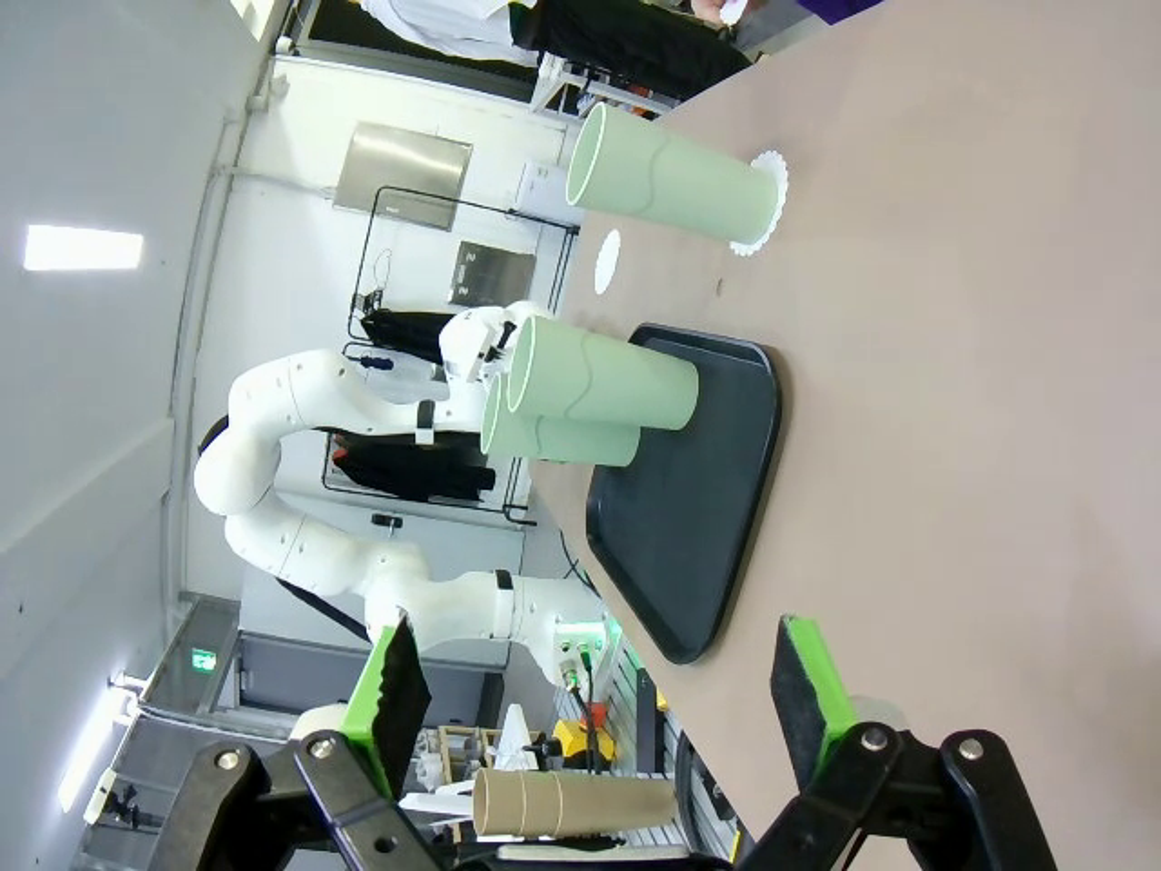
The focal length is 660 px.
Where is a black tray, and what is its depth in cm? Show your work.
Position in the image: (672, 516)
Endpoints: (641, 621), (717, 337)
Apparent size = √((717 - 641)² + (621 - 337)²) = 294 px
Real size ≈ 26.5 cm
Depth = focal length × real size / apparent size = 660 × 26.5 / 294 = 59.5 cm
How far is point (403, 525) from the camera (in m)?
4.317
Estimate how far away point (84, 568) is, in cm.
248.3
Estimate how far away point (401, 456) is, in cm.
413.3
